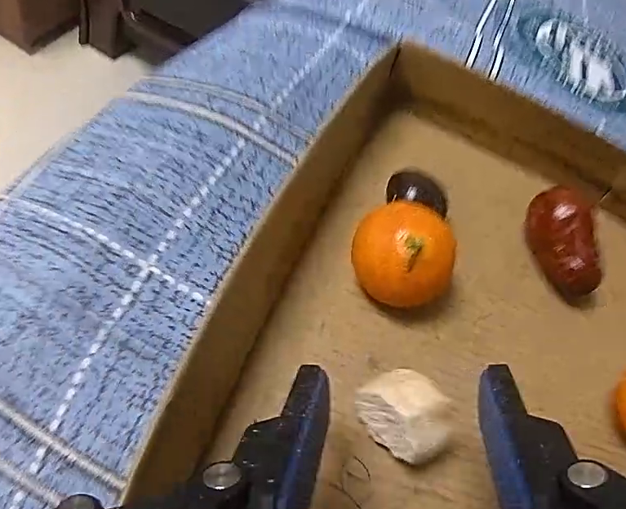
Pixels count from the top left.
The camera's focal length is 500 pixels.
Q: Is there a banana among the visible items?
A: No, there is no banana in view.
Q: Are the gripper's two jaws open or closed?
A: The two jaws are open, with a gap between them.
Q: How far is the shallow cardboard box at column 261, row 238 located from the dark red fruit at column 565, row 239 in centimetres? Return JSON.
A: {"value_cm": 12.2}
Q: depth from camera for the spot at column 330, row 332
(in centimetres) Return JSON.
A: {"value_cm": 16.8}
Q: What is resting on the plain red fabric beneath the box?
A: The fabric is blue and patterned; the cardboard box rests on it.
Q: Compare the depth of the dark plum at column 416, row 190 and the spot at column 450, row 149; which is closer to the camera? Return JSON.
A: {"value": "dark plum at column 416, row 190"}
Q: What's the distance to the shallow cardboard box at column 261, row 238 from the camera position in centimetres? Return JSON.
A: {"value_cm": 14.7}
